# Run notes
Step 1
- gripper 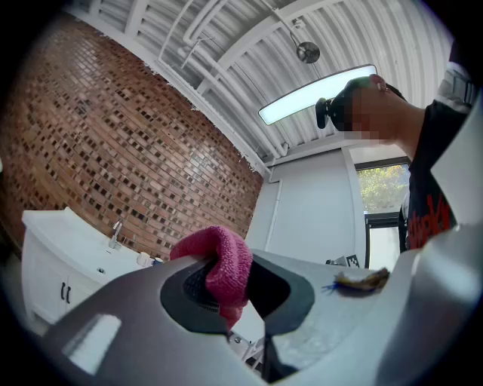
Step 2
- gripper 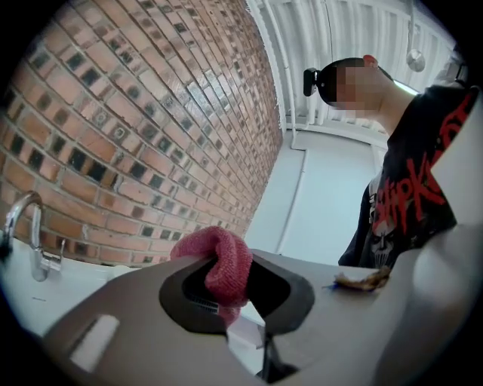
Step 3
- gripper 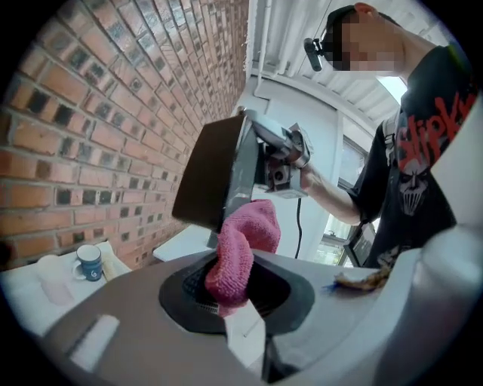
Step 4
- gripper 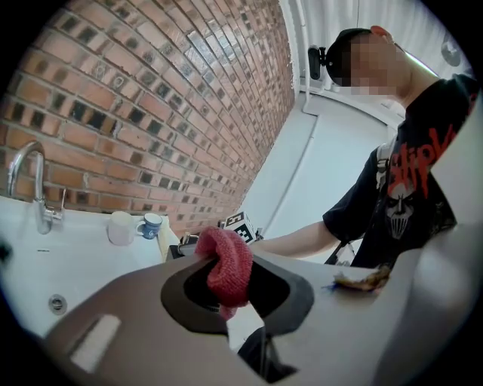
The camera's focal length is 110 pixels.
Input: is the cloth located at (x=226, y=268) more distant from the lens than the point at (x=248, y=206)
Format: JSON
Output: {"estimate": false}
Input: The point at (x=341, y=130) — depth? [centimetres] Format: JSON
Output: {"estimate_cm": 98}
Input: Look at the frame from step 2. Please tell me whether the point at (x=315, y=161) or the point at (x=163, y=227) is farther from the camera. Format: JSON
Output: {"estimate": "point at (x=315, y=161)"}
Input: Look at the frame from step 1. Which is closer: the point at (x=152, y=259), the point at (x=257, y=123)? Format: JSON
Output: {"estimate": "point at (x=152, y=259)"}
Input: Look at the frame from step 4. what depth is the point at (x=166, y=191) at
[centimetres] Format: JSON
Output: {"estimate_cm": 47}
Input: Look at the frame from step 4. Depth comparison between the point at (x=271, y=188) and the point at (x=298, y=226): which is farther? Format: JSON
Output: {"estimate": "point at (x=271, y=188)"}
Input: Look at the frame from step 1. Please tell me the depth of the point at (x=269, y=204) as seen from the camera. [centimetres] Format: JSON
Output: {"estimate_cm": 165}
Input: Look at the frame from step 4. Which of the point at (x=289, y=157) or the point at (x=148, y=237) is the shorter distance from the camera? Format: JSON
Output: {"estimate": "point at (x=148, y=237)"}
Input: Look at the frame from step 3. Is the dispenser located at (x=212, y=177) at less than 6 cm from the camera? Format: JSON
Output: {"estimate": false}
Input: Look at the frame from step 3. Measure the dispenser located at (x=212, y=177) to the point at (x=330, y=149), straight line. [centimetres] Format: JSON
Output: {"estimate_cm": 157}
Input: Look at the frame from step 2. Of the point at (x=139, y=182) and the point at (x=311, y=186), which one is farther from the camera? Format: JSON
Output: {"estimate": "point at (x=311, y=186)"}
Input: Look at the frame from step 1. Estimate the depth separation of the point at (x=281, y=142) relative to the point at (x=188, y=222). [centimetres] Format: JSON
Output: {"estimate_cm": 76}
